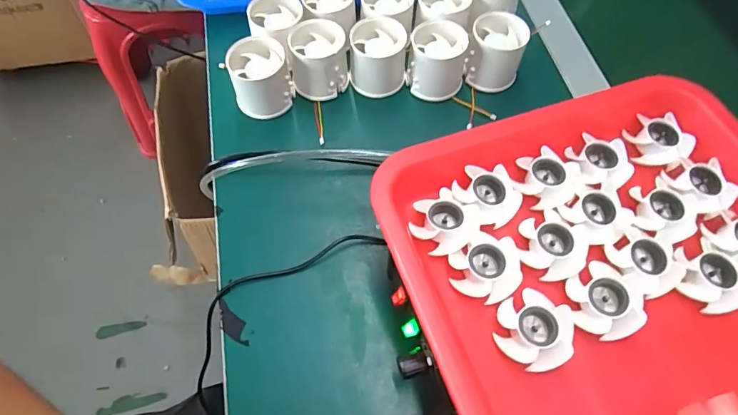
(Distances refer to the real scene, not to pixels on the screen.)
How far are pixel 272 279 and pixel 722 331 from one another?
30.3 cm

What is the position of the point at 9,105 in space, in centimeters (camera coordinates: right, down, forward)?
(-111.0, -31.6, 143.3)

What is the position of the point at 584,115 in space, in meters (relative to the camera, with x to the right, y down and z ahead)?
(0.155, -0.066, 0.334)

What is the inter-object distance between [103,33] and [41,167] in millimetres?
636

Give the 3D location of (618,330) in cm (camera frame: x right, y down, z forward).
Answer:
(14.5, 7.2, 27.1)

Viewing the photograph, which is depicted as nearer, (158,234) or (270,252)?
(270,252)

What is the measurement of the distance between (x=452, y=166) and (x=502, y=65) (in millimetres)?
169

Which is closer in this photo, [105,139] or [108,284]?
[108,284]

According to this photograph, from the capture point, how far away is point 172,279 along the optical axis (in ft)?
2.847

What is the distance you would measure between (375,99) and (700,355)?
1.086 ft

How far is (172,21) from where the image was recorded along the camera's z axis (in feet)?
3.202

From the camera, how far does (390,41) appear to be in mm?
443

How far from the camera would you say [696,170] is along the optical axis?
1.050ft

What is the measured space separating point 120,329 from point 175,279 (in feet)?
1.034

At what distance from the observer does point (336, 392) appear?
32.6 centimetres

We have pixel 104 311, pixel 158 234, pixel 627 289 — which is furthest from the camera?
pixel 158 234

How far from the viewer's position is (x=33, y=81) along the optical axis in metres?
1.446

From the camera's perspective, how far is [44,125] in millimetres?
1431

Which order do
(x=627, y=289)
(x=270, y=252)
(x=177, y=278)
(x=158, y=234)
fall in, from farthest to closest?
(x=158, y=234), (x=177, y=278), (x=270, y=252), (x=627, y=289)

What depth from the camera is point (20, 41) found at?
1.291 meters

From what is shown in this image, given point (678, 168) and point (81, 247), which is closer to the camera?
point (678, 168)

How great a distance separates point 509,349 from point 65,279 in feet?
4.002

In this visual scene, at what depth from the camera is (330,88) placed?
0.441 m
